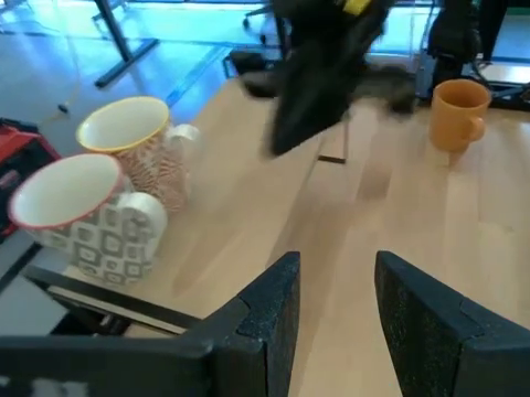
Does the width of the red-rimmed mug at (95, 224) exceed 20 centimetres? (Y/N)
N
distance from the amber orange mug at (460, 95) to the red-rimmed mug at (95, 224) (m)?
0.609 metres
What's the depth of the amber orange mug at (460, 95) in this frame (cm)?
63.6 centimetres
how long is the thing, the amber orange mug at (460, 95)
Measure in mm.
127 millimetres
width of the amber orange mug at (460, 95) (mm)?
86 millimetres
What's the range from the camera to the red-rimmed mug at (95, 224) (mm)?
267 millimetres
